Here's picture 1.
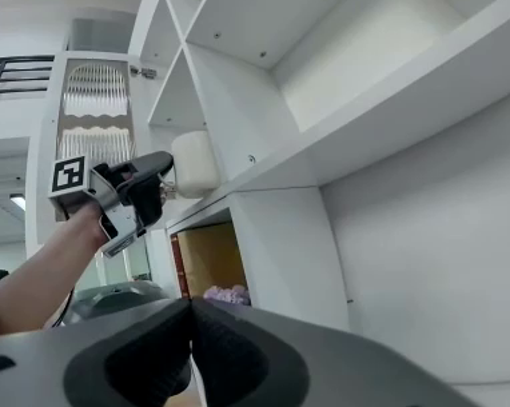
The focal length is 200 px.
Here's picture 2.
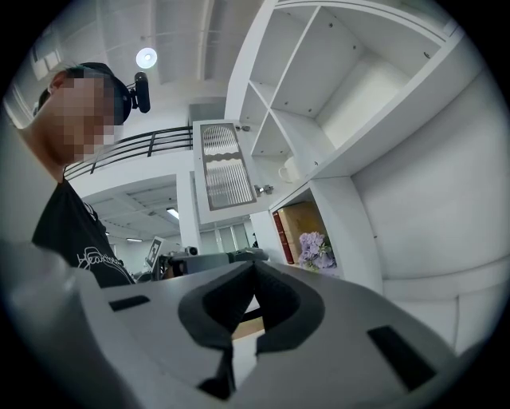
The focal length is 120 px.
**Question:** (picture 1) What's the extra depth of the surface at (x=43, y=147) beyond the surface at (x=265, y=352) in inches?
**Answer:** Approximately 9.4 in.

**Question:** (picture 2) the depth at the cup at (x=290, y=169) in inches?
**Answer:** I'd say 14.7 in.

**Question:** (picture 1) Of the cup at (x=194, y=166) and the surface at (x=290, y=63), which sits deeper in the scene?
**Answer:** The surface at (x=290, y=63) lies farther out.

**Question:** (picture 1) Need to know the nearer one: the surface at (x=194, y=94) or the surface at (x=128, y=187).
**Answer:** The closer one is the surface at (x=128, y=187).

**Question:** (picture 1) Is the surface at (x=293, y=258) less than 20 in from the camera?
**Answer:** Yes

